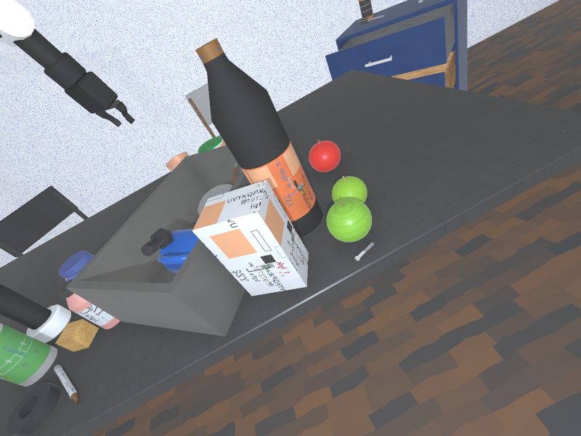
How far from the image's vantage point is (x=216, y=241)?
0.347m

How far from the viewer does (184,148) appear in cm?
261.0

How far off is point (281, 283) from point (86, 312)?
367 millimetres

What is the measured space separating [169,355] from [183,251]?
0.162 metres

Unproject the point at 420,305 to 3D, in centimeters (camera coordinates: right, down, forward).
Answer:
(54.0, 36.2, 112.0)

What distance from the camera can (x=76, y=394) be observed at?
424mm

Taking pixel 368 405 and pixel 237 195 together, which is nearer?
pixel 237 195

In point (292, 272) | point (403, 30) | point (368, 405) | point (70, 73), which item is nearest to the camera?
point (292, 272)

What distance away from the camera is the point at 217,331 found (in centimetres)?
39.0

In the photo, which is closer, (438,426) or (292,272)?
(292,272)

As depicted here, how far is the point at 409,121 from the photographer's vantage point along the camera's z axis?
0.609 meters

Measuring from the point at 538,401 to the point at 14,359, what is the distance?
1281 mm

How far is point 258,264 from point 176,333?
19.9 cm

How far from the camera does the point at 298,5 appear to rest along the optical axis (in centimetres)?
218.4

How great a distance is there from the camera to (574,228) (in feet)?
3.583

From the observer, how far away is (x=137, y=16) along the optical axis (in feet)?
6.566

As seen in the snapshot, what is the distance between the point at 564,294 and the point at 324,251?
1.065 metres

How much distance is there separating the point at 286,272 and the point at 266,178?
0.141m

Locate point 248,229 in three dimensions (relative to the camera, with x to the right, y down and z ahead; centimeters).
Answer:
(-5.0, 1.4, 32.7)

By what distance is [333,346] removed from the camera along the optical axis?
1.146 metres

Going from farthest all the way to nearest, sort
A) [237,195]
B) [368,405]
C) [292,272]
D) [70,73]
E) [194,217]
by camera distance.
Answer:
[368,405] → [194,217] → [70,73] → [292,272] → [237,195]

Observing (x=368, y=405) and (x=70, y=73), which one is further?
(x=368, y=405)

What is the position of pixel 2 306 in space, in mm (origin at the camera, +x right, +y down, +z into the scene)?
(-542, 166, 510)
